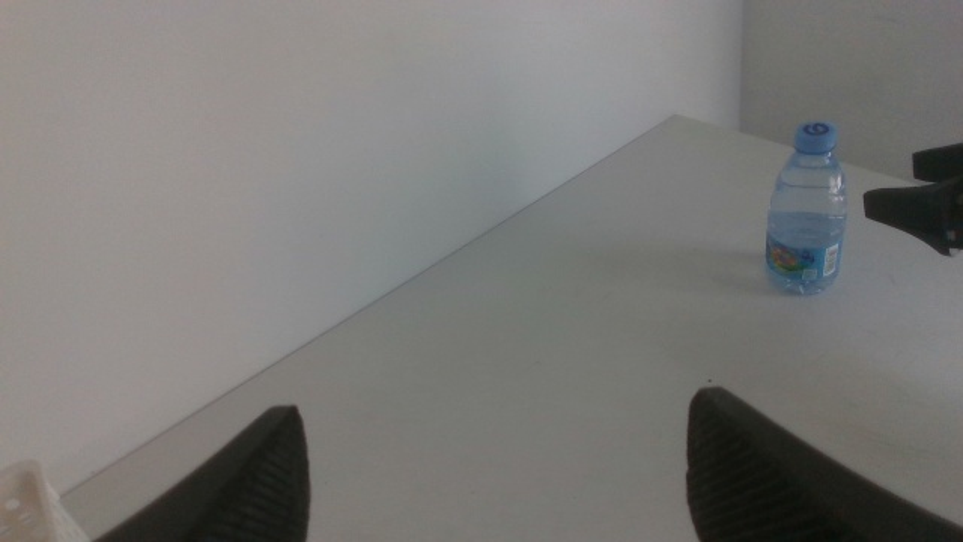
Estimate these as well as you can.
(1) Along whichever side is longest, how long is the bottle? Round it. Tell me briefly.
Solution: Maybe 6 inches.
(2) So how far away from us is the bottle in this picture? Round it. Tell me briefly.
Solution: Somewhere near 23 inches.
